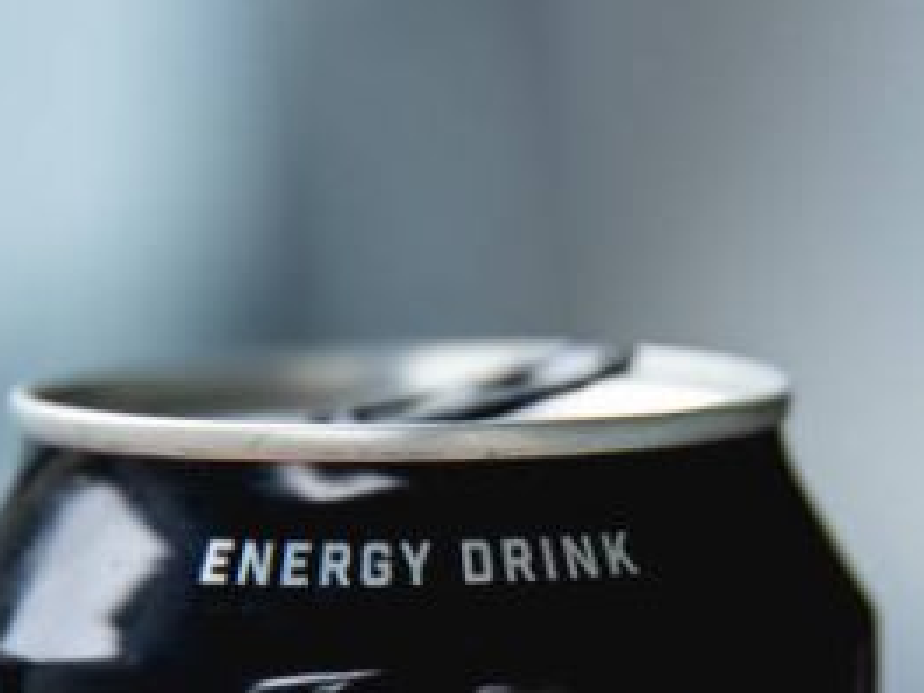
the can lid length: 53 mm
